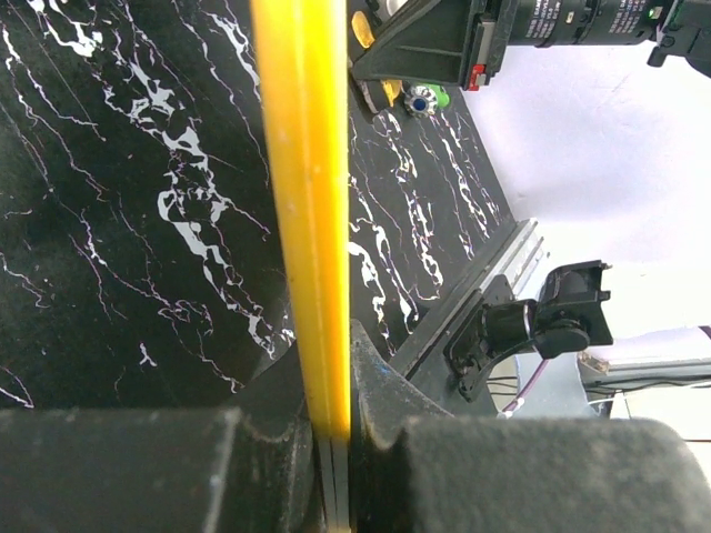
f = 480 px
Operator: What's the depth of the spot at pixel column 472, row 148 in this frame?
A: 34.0cm
B: 143.5cm
C: 69.9cm
Robot: C: 69.9cm
Operator: Please compare the spot at pixel column 657, row 88 and the spot at pixel column 14, row 158 and say which is nearer to the camera.
A: the spot at pixel column 14, row 158
B: the spot at pixel column 657, row 88
Robot: A: the spot at pixel column 14, row 158
Operator: What's the camera depth reading for the spot at pixel column 129, row 223?
A: 9.9cm
B: 28.7cm
C: 16.9cm
D: 48.9cm
Robot: B: 28.7cm
Operator: the spot at pixel column 581, row 406 or the spot at pixel column 276, row 284 nearer to camera
A: the spot at pixel column 276, row 284
B: the spot at pixel column 581, row 406
Robot: A: the spot at pixel column 276, row 284
